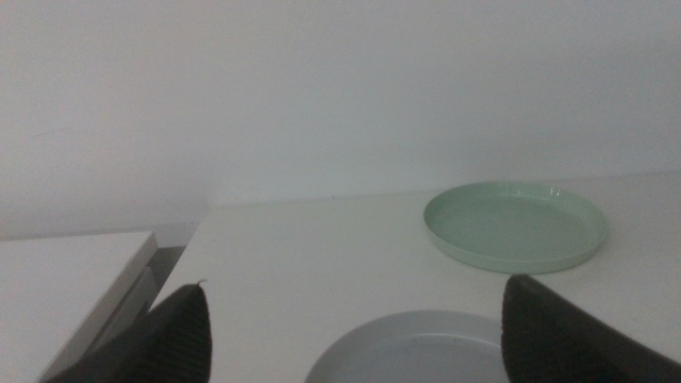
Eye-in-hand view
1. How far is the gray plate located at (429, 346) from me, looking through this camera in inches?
14.4 inches
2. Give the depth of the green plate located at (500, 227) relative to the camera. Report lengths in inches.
21.2 inches
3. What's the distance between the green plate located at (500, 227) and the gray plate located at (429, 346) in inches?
8.7 inches
